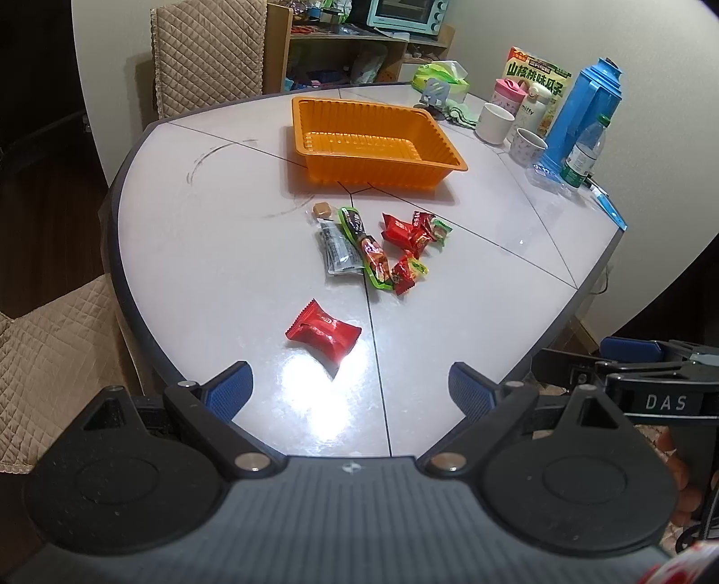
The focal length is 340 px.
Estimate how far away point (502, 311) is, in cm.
42.7
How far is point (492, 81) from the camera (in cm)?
128.3
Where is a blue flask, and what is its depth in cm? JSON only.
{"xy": [595, 94], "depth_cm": 52.0}
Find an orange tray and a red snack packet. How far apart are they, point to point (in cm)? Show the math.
Orange tray: pixel (345, 140), depth ≈ 59.9 cm
Red snack packet: pixel (330, 335), depth ≈ 32.7 cm
Gap across the image ≈ 32.4 cm
Depth gap = 59.9 − 32.7 = 27.2 cm
Distance = √(gap across the image² + depth gap²) = √(32.4² + 27.2²) = 42.3 cm
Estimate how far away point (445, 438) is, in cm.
31.2
